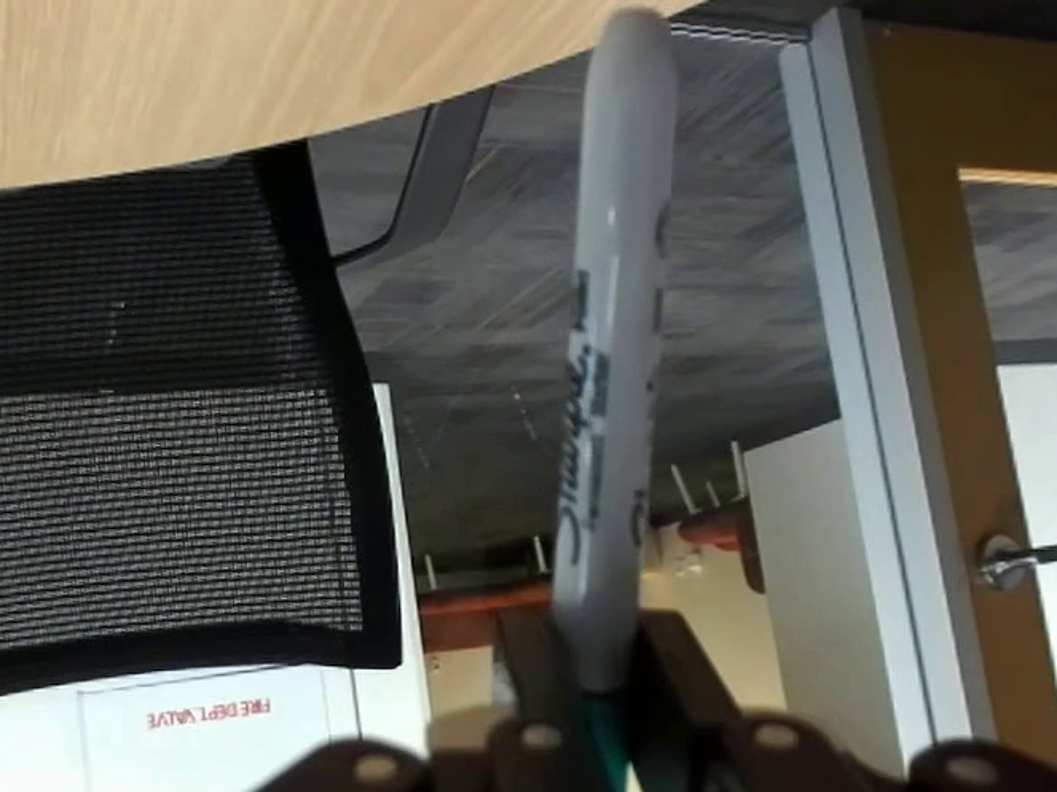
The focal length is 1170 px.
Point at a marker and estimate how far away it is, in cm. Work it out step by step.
Location: (630, 83)
Edges: (570, 348), (659, 354)
Size in the image = √((659 − 570)² + (354 − 348)²) = 89 px
Physical size ≈ 1.1 cm
Depth = focal length × physical size ÷ size in the image = 1170 × 1.1 ÷ 89 = 14.5 cm
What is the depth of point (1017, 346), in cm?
399.1
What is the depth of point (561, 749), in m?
0.126
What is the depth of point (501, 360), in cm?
355.9
